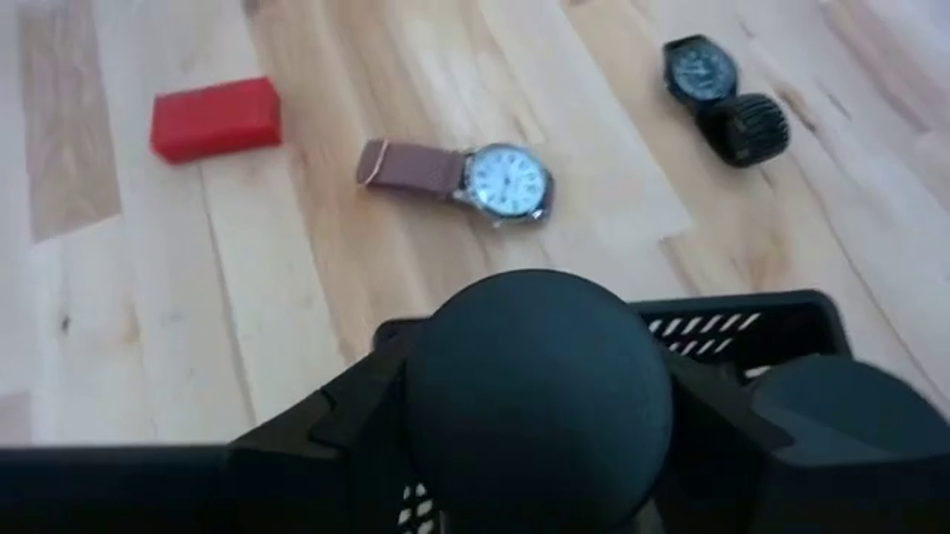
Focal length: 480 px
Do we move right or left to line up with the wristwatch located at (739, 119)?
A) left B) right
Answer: B
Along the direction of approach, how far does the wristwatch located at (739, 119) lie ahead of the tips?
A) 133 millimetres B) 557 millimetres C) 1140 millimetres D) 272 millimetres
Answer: A
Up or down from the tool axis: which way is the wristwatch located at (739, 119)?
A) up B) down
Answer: A
